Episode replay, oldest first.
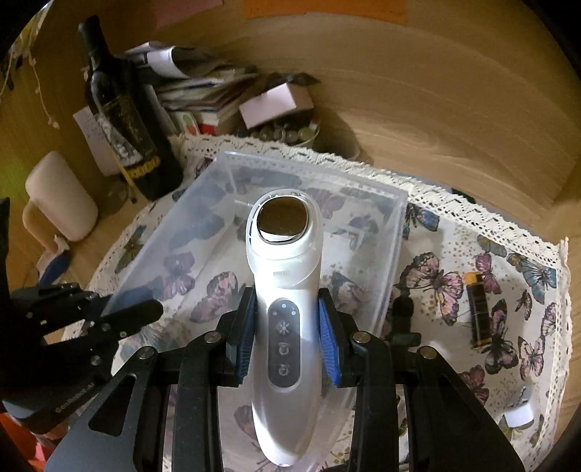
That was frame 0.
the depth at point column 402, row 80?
Approximately 19.1 centimetres

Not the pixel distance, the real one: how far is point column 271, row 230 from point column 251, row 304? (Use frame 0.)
Approximately 3.7 centimetres

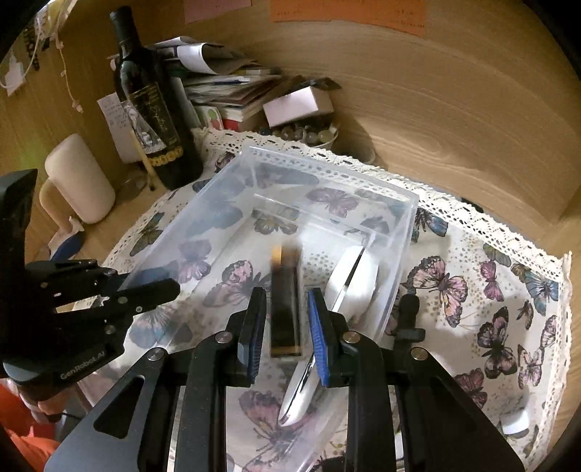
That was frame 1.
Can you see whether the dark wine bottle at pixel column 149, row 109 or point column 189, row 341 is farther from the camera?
The dark wine bottle at pixel column 149, row 109

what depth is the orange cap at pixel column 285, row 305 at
Approximately 12.3 centimetres

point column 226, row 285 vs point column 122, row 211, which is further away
Point column 122, row 211

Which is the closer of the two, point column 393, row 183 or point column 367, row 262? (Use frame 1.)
Point column 367, row 262

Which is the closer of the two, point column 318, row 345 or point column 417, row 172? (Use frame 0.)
Point column 318, row 345

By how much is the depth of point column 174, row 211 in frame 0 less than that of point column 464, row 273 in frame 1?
2.8 centimetres

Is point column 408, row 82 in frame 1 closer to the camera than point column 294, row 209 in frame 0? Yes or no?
No

